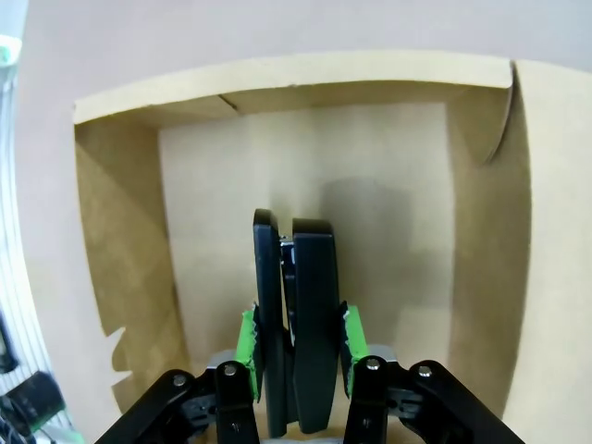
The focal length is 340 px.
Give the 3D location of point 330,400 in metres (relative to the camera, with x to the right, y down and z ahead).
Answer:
(0.017, 0.086, 0.154)

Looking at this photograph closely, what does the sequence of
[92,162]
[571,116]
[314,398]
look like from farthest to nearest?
[314,398]
[92,162]
[571,116]

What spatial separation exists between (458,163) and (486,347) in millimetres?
104

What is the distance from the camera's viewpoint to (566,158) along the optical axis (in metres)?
0.099

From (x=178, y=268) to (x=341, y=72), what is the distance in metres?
0.165

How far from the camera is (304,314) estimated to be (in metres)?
0.140

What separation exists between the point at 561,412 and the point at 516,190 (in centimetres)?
12.1

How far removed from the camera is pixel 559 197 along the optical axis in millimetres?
101

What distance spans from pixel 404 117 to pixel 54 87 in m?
0.269

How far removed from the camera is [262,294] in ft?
0.451

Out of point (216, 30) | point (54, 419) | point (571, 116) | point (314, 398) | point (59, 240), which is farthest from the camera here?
point (54, 419)

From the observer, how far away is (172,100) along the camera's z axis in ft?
0.365

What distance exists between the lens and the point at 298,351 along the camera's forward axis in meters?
0.143

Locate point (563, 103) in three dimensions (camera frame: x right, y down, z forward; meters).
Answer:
(0.106, -0.050, 0.096)

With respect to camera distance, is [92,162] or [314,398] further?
[314,398]

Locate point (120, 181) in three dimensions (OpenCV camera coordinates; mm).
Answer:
(-89, -24, 154)

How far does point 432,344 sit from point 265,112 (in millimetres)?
184

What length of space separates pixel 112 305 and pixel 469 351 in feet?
0.635

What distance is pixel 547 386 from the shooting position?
0.113 meters

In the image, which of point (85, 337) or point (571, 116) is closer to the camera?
point (571, 116)

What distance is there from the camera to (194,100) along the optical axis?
11.5 cm

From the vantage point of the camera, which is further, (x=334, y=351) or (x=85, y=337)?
(x=85, y=337)

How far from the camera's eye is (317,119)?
19.3 centimetres
